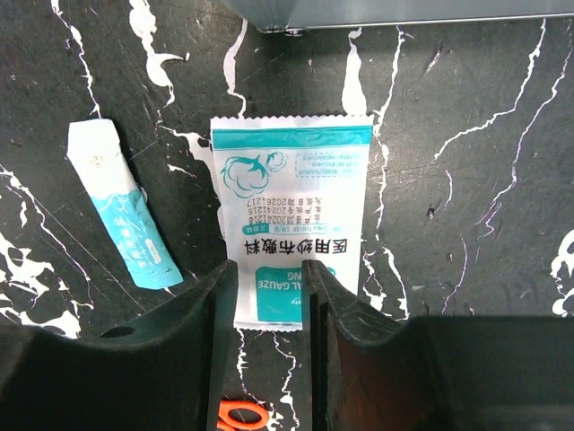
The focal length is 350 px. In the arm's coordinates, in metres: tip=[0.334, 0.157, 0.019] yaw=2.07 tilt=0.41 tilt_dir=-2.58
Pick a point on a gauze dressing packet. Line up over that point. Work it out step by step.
Gauze dressing packet: pixel (291, 172)
Spot straight below the gripper: (268, 253)
Gap right in the image ≈ 0.008 m
Gap up in the image ≈ 0.036 m
Image right, in the arm's axes = (cos(yaw), sin(yaw)) = (cos(2.07), sin(2.07)) = (-0.479, 0.878)
Image up, in the arm's axes = (-sin(yaw), cos(yaw)) = (-0.878, -0.479)
Move = gap right × image right + gap up × image up = 0.008 × (-0.479, 0.878) + 0.036 × (-0.878, -0.479) = (-0.035, -0.010) m
Goal = tip + move = (0.334, 0.157) + (-0.035, -0.010) = (0.299, 0.147) m
Distance to move = √((-0.035)² + (-0.010)²) = 0.036 m
Lined up before the move (within 0.02 m)? 0.036 ≥ 0.02, so no
